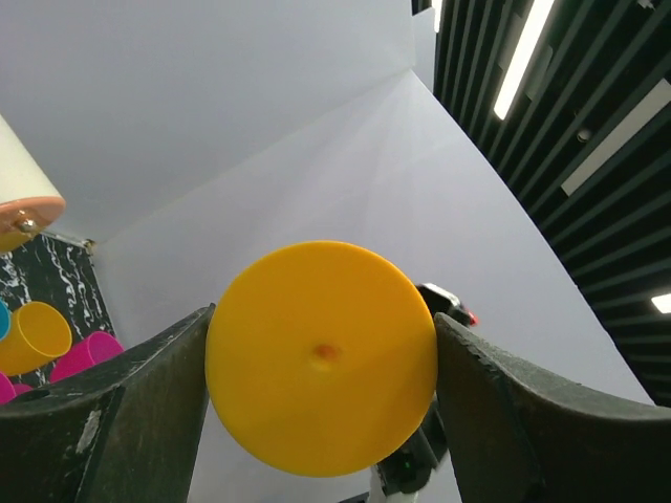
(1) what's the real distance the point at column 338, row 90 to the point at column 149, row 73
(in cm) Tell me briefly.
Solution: About 45.9 centimeters, straight-line.
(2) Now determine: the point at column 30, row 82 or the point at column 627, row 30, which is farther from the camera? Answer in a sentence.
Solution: That would be the point at column 627, row 30.
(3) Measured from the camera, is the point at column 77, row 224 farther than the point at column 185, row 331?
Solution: yes
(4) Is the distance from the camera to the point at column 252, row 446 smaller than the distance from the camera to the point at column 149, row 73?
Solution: yes
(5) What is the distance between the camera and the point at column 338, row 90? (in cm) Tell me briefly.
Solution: 103.5 centimeters.
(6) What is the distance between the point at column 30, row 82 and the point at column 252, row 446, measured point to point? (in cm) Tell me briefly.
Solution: Somewhere around 78.9 centimeters.
